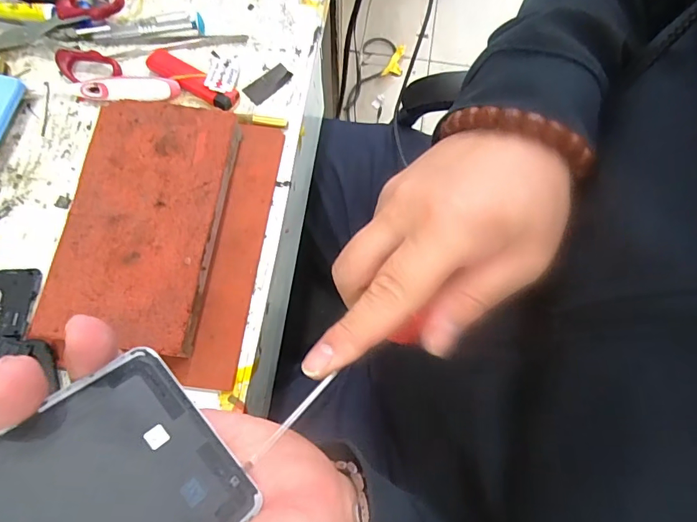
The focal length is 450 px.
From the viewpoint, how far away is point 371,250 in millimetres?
220

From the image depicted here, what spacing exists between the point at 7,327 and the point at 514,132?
0.348m

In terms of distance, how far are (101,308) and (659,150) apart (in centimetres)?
32.1

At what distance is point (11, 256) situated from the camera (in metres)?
0.336

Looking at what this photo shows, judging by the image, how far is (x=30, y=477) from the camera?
0.447ft

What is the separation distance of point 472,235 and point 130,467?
155 mm

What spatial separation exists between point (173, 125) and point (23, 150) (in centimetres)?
13.5

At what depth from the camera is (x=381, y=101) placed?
129.6 centimetres

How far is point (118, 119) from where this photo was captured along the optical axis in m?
0.330

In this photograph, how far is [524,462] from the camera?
0.751ft

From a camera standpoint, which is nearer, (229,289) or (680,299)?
(680,299)

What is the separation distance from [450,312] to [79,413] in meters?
0.156

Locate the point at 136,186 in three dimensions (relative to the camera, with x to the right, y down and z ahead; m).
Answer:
(-0.148, -0.052, 0.314)

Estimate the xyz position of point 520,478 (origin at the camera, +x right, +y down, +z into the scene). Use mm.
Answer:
(88, 112, 230)

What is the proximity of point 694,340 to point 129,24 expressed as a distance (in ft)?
1.463

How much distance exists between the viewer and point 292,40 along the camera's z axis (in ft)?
1.278

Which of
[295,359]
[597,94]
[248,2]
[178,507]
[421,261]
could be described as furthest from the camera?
[295,359]

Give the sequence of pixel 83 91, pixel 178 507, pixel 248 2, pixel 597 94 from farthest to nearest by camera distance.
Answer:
pixel 248 2 > pixel 83 91 > pixel 597 94 > pixel 178 507

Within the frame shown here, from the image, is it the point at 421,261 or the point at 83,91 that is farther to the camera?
the point at 83,91

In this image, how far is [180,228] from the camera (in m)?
0.306

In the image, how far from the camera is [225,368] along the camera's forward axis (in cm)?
31.3

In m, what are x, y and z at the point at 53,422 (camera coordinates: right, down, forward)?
(-0.096, 0.052, 0.146)

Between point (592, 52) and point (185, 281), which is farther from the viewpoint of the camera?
point (185, 281)
